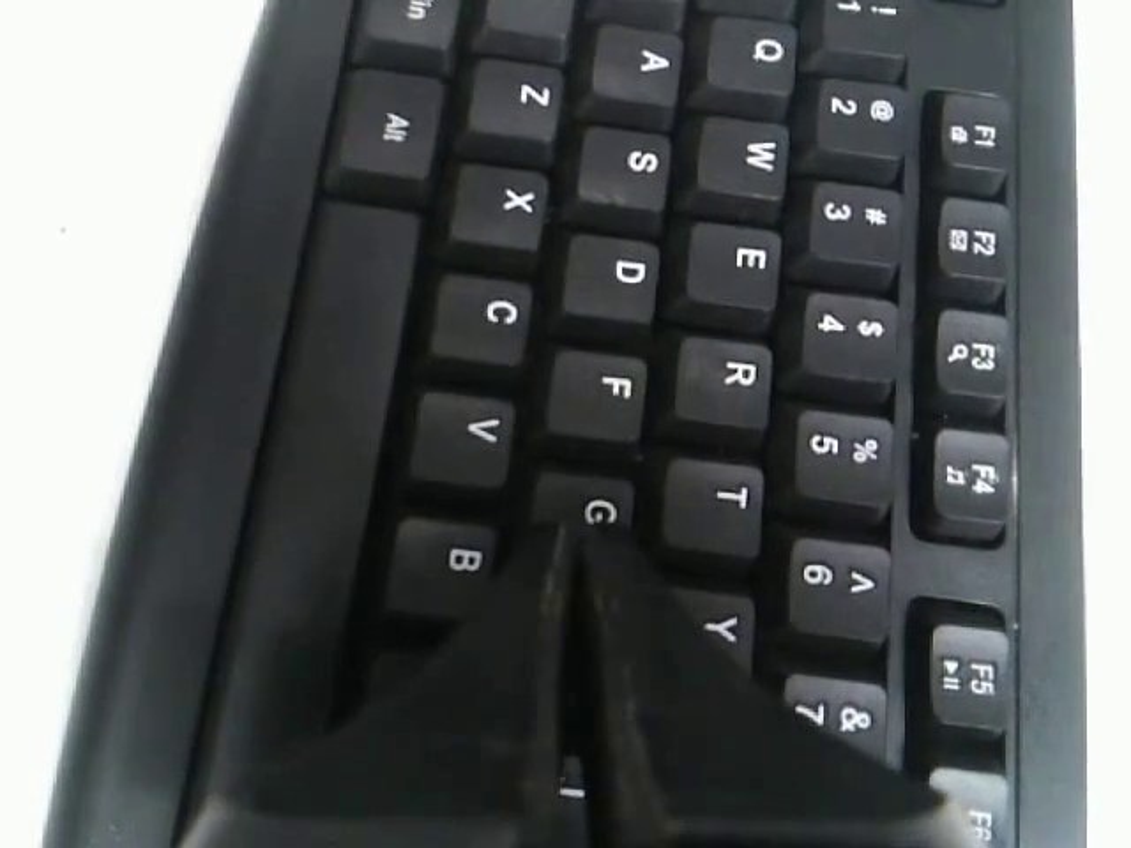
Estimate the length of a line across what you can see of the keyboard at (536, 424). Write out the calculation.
Actual span ≈ 14.2 cm
Edges: (147, 424), (1077, 424)
Span in the image = 1077 − 147 = 930 px
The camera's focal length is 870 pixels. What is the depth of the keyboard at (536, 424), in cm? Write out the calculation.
Distance = focal length × actual span ÷ span in the image = 870 × 14.2 ÷ 930 = 13.3 cm
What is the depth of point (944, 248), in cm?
13.7
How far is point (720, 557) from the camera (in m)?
0.125
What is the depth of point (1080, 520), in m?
0.132
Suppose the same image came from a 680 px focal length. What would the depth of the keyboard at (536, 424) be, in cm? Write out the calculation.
Distance = focal length × actual span ÷ span in the image = 680 × 14.2 ÷ 930 = 10.4 cm
